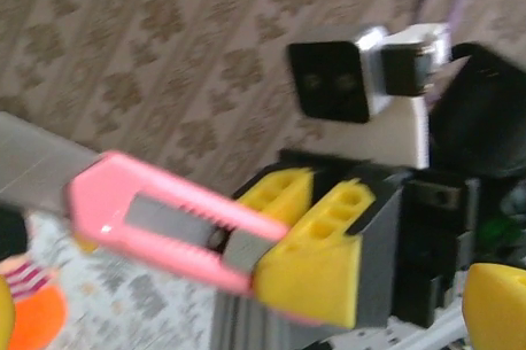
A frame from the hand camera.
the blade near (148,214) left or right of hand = left
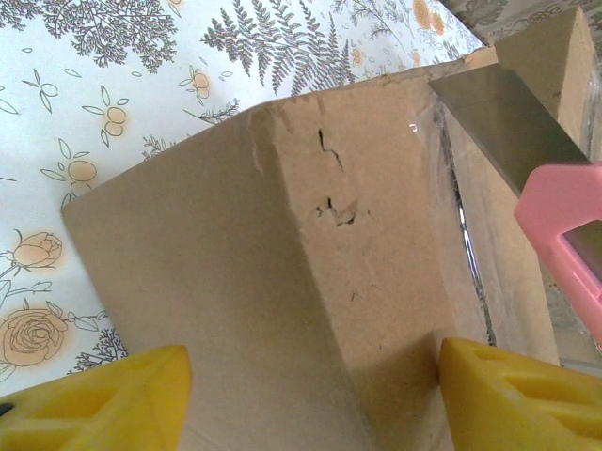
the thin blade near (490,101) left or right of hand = right
